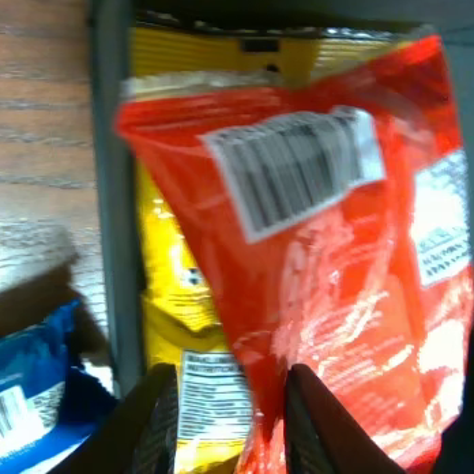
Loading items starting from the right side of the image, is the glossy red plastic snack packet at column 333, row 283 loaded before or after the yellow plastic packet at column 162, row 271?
before

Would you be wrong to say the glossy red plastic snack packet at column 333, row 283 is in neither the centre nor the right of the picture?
yes

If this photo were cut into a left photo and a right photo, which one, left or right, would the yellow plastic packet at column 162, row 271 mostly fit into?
left

